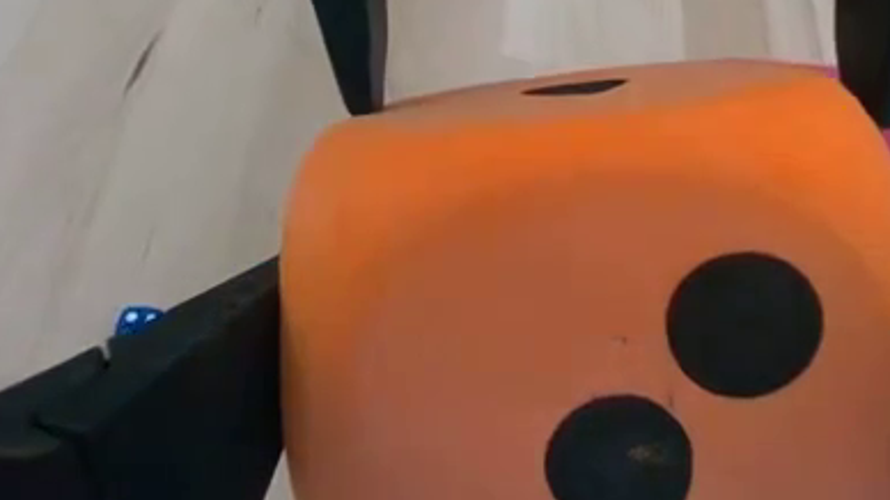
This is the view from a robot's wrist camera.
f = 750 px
Tell me how far into the scene the orange die at (x=613, y=386) sits, measured from the camera. No need to be exact. Reply in plain English. I'd say 82 millimeters.
